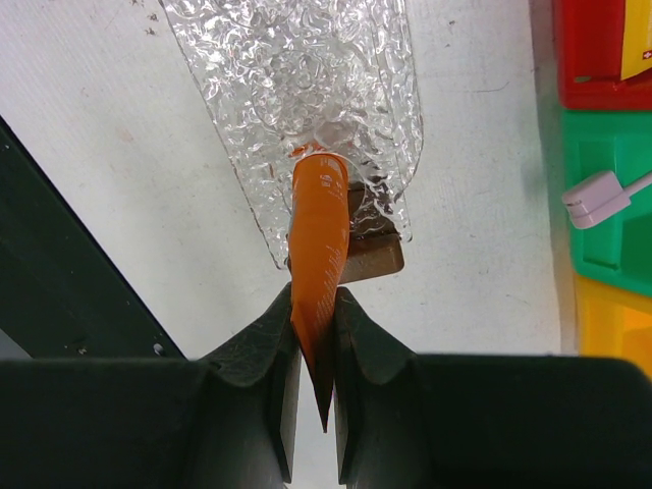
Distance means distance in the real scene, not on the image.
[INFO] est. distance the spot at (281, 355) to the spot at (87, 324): 336 mm
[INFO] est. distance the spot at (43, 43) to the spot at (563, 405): 289 mm
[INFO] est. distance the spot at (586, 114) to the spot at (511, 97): 45 mm
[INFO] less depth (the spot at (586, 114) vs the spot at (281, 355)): the spot at (281, 355)
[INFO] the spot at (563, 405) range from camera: 32 mm
